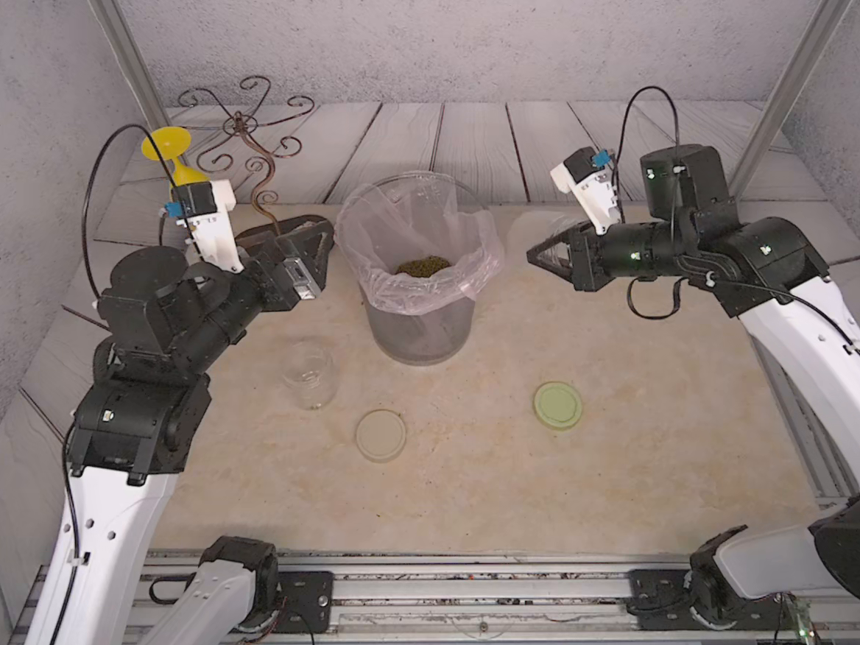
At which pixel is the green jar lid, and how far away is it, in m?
(556, 403), 0.926 m
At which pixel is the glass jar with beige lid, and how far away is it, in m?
(311, 382), 0.867 m
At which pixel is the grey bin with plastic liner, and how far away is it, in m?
(387, 221), 0.932 m
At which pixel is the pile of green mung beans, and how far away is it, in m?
(431, 264), 1.028 m
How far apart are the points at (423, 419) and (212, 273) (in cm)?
48.2
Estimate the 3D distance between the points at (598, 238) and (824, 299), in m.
0.204
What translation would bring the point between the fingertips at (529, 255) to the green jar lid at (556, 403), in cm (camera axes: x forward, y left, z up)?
25.7, -8.9, -25.1
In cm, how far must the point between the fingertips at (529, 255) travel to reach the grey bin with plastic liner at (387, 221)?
33.0
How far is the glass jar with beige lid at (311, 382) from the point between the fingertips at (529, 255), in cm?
41.5
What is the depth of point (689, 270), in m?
0.501
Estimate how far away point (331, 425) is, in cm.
91.2
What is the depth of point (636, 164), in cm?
119.7
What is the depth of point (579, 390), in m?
0.946
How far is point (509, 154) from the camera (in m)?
1.176
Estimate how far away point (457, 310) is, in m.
0.911
